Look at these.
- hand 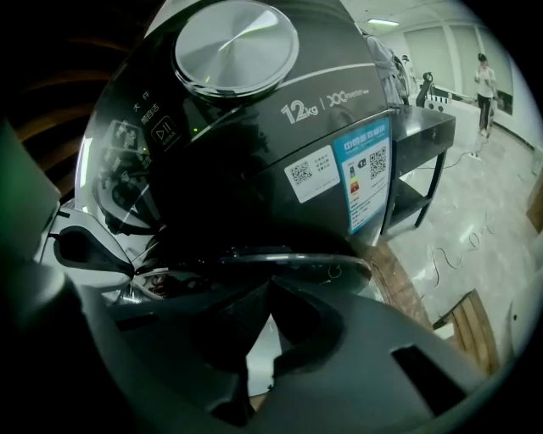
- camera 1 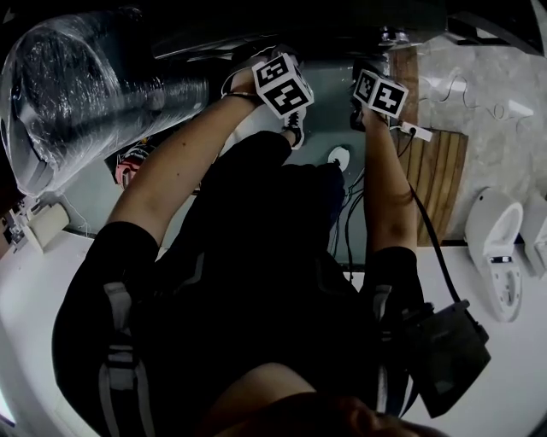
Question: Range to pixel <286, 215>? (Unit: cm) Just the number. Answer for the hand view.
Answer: 11.9

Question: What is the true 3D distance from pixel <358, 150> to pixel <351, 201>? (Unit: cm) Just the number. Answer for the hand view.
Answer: 4.7

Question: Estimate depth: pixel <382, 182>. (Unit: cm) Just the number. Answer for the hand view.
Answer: 10.7

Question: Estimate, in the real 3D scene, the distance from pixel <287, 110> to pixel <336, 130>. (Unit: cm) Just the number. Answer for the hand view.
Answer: 3.7

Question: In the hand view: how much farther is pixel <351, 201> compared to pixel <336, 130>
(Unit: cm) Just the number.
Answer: 3.7

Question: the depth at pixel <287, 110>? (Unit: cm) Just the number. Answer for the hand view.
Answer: 6.3

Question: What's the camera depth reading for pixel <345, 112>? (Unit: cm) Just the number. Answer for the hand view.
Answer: 6.6

